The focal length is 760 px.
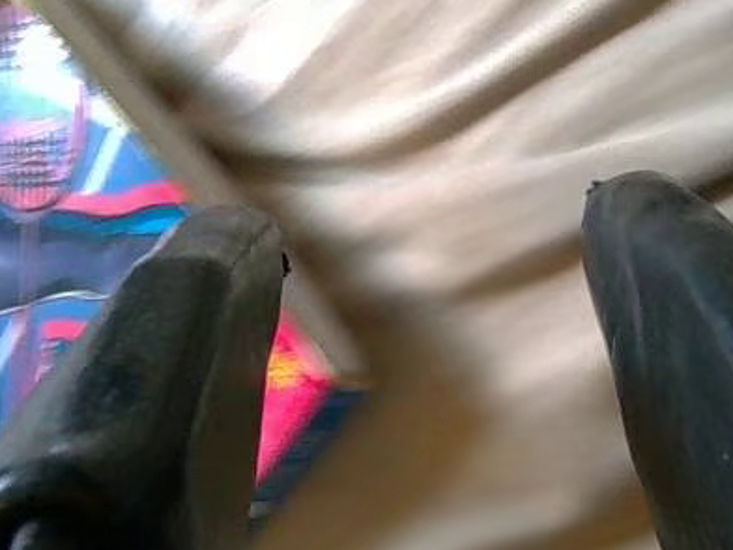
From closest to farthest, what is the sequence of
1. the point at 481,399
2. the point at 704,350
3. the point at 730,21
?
1. the point at 704,350
2. the point at 730,21
3. the point at 481,399

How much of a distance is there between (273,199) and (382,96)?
1.33 inches

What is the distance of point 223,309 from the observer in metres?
0.071

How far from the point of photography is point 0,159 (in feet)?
0.642

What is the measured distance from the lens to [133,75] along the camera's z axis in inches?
7.33

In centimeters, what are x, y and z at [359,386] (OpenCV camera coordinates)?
(-0.1, 2.2, 14.4)

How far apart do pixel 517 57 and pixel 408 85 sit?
0.076 feet

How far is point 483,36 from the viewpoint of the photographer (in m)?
0.137

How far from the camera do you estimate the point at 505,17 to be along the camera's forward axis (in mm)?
134

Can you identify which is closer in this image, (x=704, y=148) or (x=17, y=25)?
(x=704, y=148)

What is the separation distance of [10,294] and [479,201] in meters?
0.122

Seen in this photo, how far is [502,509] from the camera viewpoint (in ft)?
0.442

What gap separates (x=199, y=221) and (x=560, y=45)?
0.073 meters

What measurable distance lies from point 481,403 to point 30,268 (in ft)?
0.385

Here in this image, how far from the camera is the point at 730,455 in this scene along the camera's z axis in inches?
2.31

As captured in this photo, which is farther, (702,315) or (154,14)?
(154,14)

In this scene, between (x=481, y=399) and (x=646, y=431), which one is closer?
(x=646, y=431)

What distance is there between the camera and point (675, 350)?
0.220 ft

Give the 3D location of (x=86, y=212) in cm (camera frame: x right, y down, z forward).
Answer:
(-6.5, -1.4, 18.0)

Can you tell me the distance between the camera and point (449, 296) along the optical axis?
14.2 centimetres

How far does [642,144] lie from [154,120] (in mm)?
111

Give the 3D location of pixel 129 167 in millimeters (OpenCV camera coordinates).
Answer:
(-54, -24, 174)

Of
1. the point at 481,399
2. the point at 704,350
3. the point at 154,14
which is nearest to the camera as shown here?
the point at 704,350
